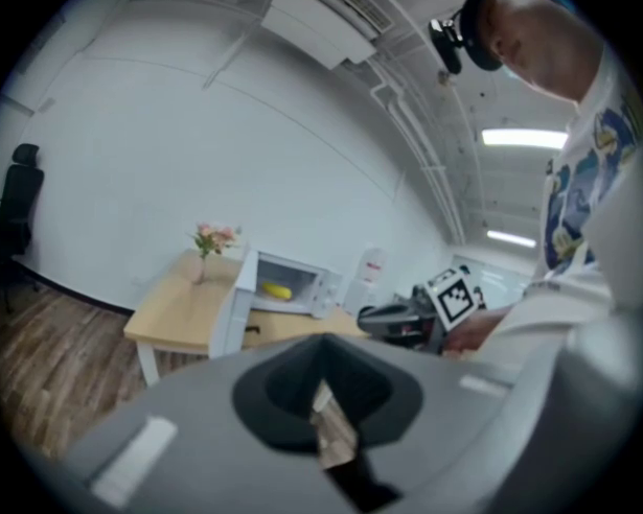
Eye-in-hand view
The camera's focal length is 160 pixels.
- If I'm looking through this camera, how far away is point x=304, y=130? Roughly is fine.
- Point x=304, y=130 is at a depth of 128 cm.
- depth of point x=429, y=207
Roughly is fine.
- From the lens, point x=429, y=207 is about 318 cm away.
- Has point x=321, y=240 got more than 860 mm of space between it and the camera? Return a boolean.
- true
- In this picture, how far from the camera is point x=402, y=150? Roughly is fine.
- Point x=402, y=150 is at a depth of 221 cm.
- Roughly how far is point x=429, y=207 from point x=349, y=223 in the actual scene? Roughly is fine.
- The vector from point x=429, y=207 to point x=349, y=223 has a length of 264 cm.
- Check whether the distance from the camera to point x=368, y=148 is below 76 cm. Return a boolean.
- false
